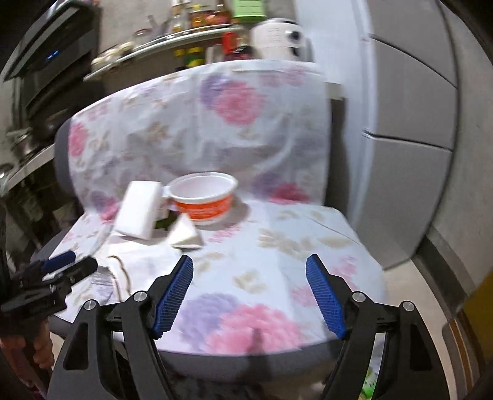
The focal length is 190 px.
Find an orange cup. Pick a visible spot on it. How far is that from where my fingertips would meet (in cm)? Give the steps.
Where the fingertips would meet: pixel (249, 262), depth ≈ 12.9 cm
Orange cup: pixel (203, 200), depth ≈ 33.3 cm
Ahead = object depth - fingertip depth = 33.3 - 12.9 = 20.4 cm
Right of the fingertips ≈ -8.0 cm
Down from the fingertips ≈ -5.3 cm
Distance = √(ahead² + right² + down²) = √(20.4² + (-8.0)² + (-5.3)²) = 22.5 cm
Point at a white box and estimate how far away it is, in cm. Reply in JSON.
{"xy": [139, 212], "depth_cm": 28.3}
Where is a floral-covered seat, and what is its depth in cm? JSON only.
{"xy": [277, 246], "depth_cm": 31.2}
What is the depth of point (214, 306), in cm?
22.2
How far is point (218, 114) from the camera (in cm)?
38.2
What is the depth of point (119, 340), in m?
0.162
